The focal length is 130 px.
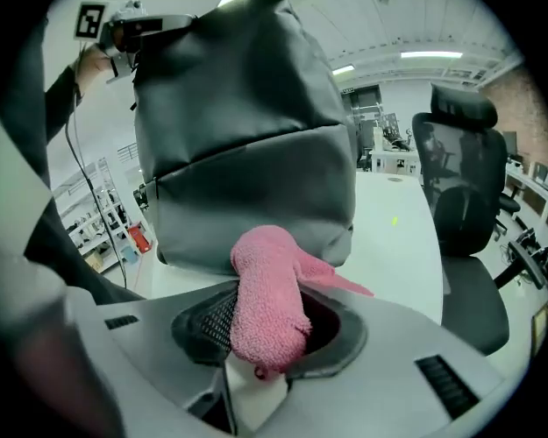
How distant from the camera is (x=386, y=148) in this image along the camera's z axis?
3.901 feet

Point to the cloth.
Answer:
[267, 290]

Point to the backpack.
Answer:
(245, 123)

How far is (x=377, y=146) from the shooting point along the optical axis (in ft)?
3.931

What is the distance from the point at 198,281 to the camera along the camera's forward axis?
0.204 metres

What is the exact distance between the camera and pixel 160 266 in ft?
0.830

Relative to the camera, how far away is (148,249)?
1892mm
